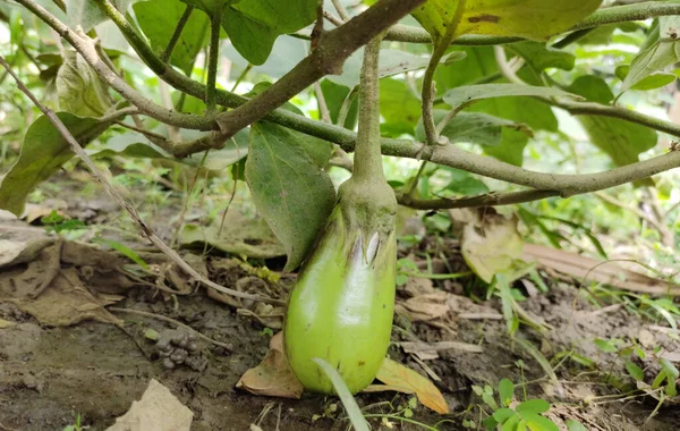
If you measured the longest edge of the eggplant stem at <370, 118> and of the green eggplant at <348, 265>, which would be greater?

The green eggplant.

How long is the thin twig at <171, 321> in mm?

89 mm.

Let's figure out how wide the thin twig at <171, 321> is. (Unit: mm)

3 mm.

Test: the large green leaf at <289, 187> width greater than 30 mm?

Yes.

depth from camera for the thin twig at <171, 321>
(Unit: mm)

585 mm.

